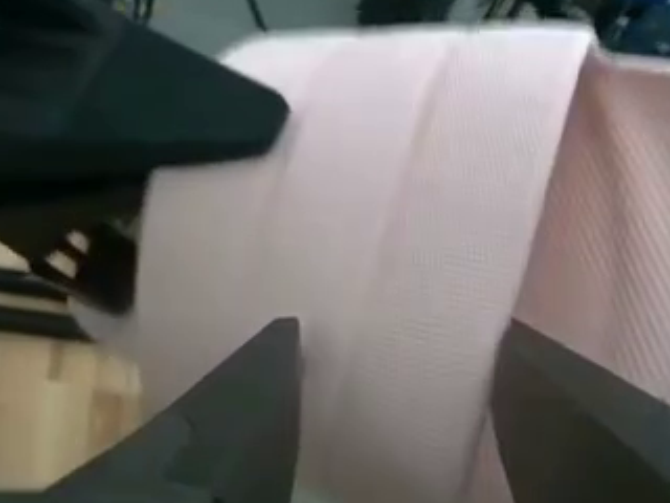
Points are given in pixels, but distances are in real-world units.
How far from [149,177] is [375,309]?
52mm

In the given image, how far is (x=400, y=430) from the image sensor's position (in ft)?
0.33

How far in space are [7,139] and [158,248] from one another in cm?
3.3

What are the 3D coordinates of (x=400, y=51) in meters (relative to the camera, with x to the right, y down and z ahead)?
(0.012, -0.035, 0.117)

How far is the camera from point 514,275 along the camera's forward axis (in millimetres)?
95

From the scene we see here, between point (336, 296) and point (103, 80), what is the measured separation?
0.06m

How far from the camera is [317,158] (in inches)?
4.36

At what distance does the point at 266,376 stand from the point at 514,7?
210.05 inches

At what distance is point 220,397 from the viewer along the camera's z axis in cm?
7.6

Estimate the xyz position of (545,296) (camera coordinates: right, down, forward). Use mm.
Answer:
(37, 8, 120)

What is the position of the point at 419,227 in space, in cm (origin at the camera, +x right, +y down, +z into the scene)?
(1.3, -0.4, 10.0)

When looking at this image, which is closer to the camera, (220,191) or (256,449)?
(256,449)

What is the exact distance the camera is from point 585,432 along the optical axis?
7.5cm

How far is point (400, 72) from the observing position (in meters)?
0.11

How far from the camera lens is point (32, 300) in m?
0.73

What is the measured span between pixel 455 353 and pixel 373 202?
1.01 inches

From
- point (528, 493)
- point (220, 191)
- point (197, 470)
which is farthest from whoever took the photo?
point (220, 191)

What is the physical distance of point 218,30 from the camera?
3.89 meters

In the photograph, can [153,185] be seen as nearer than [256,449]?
No

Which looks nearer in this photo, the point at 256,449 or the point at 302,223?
the point at 256,449

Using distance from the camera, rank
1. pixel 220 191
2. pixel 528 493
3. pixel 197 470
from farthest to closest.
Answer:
1. pixel 220 191
2. pixel 528 493
3. pixel 197 470

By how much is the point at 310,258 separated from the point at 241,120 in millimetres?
28

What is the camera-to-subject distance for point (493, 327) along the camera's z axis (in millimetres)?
96
